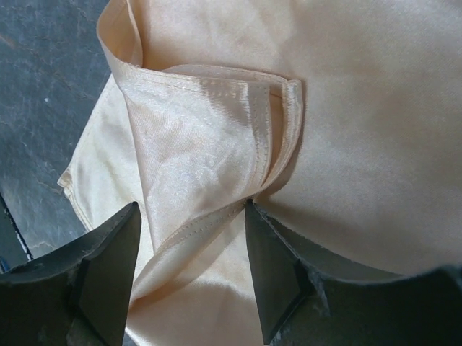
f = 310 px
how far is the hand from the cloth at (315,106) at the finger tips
7.2 centimeters, roughly.
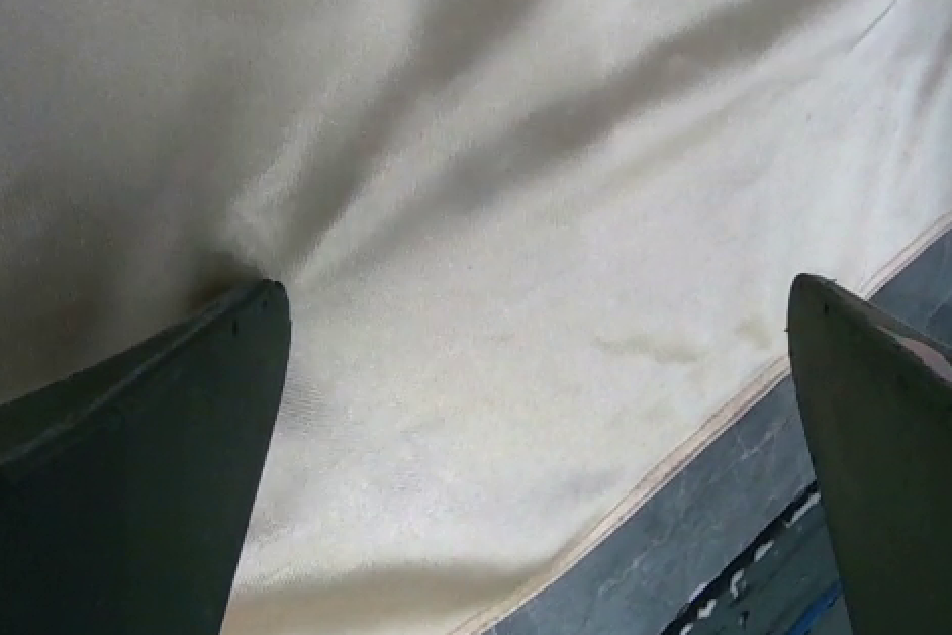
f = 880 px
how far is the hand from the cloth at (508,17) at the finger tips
6.0 centimeters, roughly.
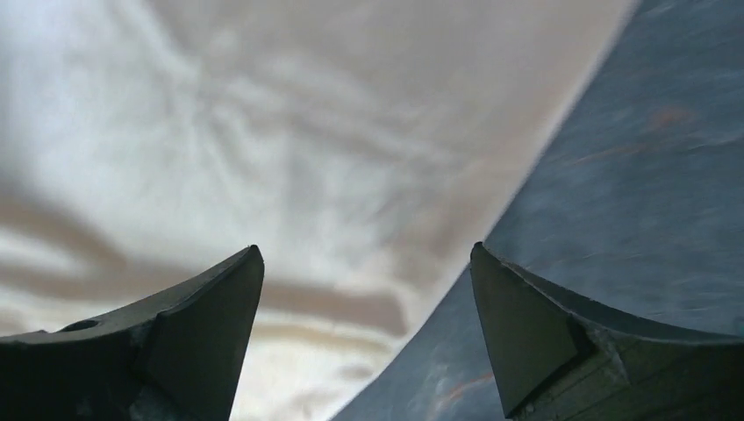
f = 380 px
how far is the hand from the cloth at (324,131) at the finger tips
10.7 centimeters, roughly.
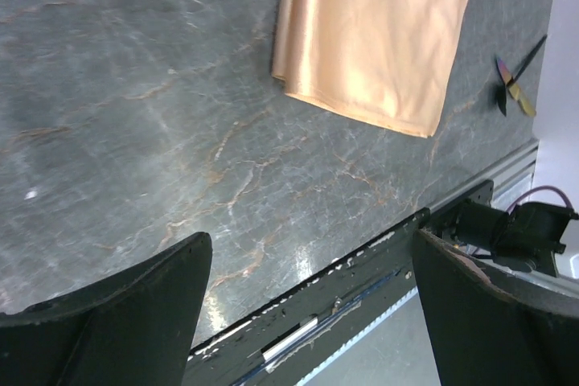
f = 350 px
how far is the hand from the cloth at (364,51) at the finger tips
22.9 centimeters, roughly.
